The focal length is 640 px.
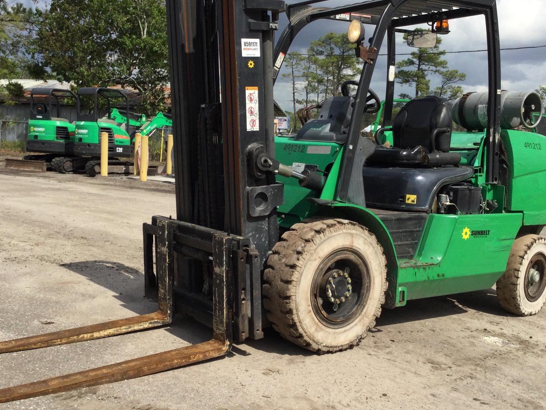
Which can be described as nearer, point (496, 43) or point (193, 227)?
point (193, 227)

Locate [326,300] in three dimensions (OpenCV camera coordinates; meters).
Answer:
(0.43, 0.76, 5.10)

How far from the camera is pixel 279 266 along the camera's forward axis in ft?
15.6

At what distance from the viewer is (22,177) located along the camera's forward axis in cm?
2005

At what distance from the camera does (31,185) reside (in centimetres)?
1734

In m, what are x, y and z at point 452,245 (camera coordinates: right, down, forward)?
(1.66, 0.37, 5.88)

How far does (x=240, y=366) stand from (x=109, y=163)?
2079 centimetres

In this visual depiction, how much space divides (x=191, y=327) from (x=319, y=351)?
1224 millimetres

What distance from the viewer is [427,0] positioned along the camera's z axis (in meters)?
5.69

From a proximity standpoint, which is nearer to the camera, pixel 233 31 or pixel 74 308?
pixel 233 31

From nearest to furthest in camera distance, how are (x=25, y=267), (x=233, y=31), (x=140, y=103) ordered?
(x=233, y=31)
(x=25, y=267)
(x=140, y=103)

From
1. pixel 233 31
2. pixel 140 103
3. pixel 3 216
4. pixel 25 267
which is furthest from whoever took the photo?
pixel 140 103

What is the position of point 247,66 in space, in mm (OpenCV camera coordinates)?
(-189, -1041, 4775)

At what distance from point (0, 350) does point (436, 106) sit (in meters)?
4.42

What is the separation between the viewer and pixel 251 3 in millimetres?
4698

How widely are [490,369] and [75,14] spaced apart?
1382 inches

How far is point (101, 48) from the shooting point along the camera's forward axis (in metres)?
34.9

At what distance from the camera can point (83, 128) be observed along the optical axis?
23.4m

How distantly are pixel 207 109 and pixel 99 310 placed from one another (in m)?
2.26

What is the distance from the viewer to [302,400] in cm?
419

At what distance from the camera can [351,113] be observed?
17.7 ft

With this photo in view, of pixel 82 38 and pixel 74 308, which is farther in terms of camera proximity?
pixel 82 38

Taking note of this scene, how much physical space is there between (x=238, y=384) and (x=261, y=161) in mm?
1617
